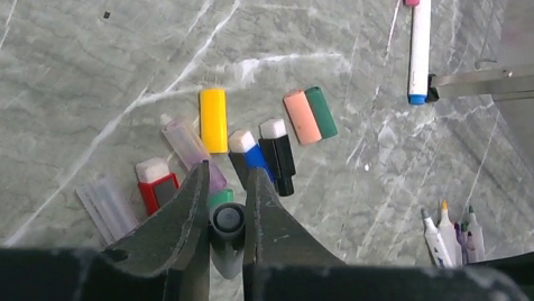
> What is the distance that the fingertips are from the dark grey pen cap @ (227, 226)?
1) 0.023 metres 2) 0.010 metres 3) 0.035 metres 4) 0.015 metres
3
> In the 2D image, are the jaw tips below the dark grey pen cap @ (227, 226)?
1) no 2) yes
1
